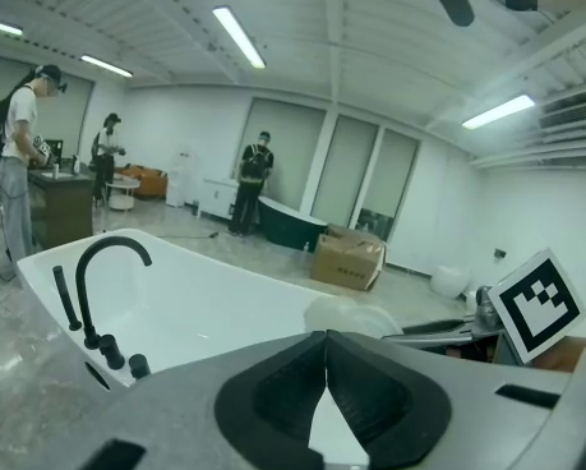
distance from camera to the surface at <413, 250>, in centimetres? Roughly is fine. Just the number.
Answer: 325
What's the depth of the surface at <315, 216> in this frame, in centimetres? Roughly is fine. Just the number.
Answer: 362
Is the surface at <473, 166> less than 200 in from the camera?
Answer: yes
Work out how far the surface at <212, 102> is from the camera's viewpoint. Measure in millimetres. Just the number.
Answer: 3503
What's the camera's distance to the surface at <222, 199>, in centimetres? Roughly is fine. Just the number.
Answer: 332
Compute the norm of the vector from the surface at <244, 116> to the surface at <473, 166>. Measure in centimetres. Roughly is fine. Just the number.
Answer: 456
